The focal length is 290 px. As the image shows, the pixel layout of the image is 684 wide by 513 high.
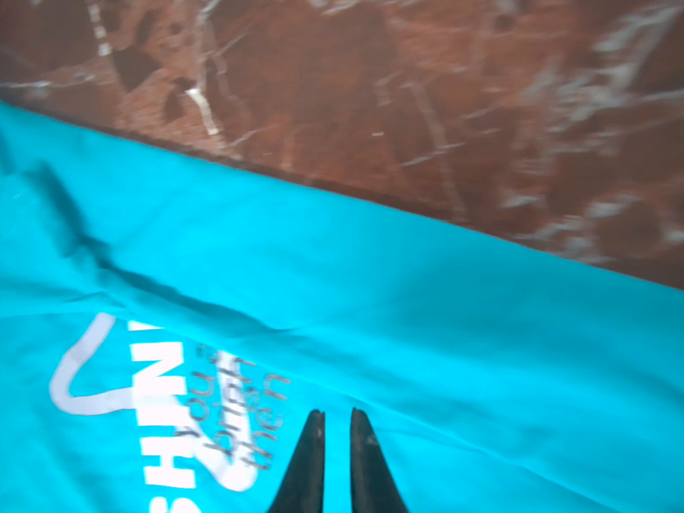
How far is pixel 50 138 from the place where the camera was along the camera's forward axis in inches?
6.34

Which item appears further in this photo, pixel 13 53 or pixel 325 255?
pixel 13 53

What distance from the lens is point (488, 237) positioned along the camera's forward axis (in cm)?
13.5

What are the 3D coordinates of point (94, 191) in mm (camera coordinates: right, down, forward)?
(-138, -34, 158)

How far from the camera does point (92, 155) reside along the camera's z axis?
158 mm

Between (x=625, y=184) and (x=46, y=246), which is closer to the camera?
(x=625, y=184)

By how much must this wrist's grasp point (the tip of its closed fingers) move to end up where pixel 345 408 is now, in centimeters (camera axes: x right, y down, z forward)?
(0.5, 2.2, 5.4)

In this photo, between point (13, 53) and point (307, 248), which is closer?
point (307, 248)

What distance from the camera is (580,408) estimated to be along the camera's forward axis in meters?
0.133

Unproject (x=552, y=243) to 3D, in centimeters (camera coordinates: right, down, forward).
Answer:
(9.5, -0.5, 13.3)

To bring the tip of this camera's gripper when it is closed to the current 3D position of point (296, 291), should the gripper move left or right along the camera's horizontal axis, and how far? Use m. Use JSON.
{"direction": "left", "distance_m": 0.020}

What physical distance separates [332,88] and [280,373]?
138 millimetres

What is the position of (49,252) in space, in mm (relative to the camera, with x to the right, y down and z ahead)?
(-162, -2, 155)

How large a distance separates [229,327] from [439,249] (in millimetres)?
113

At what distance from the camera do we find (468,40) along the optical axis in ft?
0.438

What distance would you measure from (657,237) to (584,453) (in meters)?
0.095

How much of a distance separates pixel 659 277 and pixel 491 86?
0.349ft

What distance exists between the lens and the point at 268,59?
14.7 cm

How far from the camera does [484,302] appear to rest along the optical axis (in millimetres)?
137

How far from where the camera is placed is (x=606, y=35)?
12.6 cm

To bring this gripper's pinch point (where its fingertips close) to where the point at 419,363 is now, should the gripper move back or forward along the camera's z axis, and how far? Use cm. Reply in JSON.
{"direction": "forward", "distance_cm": 4.8}

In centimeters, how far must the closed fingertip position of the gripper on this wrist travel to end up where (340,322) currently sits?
5.6

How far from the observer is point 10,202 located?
0.157 m

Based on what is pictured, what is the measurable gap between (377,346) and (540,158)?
11.0cm
